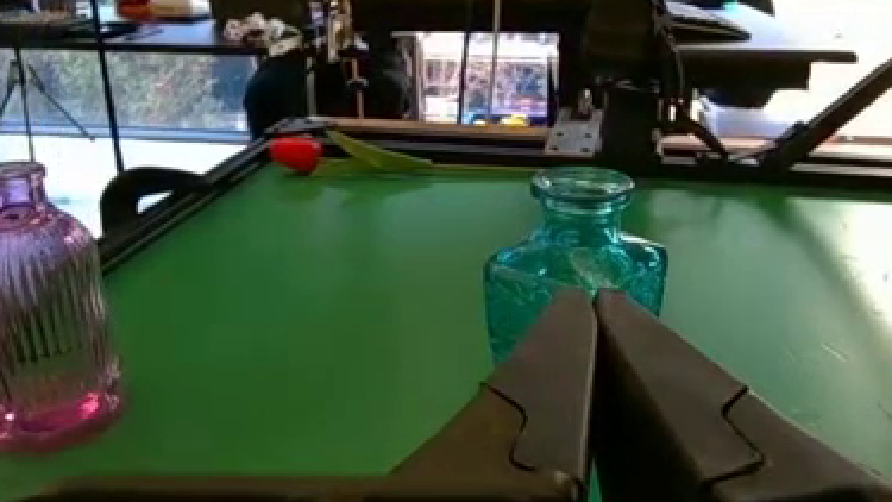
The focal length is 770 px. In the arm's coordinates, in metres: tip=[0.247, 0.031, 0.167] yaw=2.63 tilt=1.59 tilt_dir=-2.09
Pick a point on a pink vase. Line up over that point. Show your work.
Pink vase: pixel (22, 260)
Going straight down, the gripper lands: below the picture
Error right in the picture ≈ -0.232 m
Error up in the picture ≈ 0.215 m
Picture right, in the arm's axes = (cos(yaw), sin(yaw)) = (cos(2.63), sin(2.63)) = (-0.872, 0.490)
Picture up, in the arm's axes = (-sin(yaw), cos(yaw)) = (-0.490, -0.872)
Move = error right * picture right + error up * picture up = -0.232 * (-0.872, 0.490) + 0.215 * (-0.490, -0.872) = (0.097, -0.301) m
New position = tip + move = (0.247, 0.031) + (0.097, -0.301) = (0.344, -0.270) m
Length of the move = sqrt(0.097^2 + (-0.301)^2) = 0.316 m
Lined up before the move (within 0.02 m)? 0.316 >= 0.02, so no
